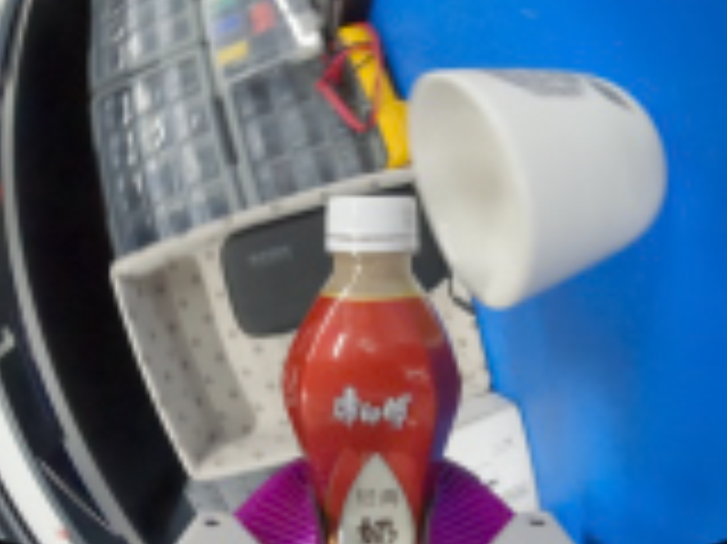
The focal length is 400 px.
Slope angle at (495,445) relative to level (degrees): 89
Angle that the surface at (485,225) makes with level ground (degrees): 78
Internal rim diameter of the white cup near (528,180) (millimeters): 83
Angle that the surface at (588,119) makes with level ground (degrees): 83
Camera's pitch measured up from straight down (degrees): 84
